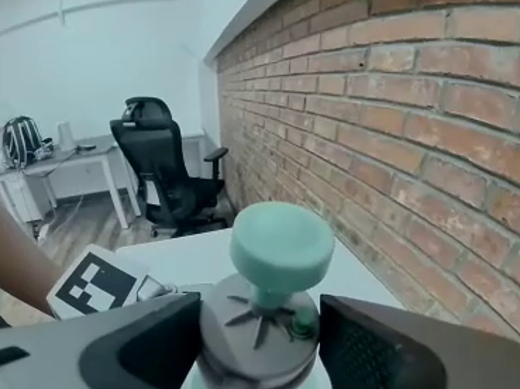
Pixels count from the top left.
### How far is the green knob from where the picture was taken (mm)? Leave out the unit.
66

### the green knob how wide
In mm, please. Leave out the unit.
34

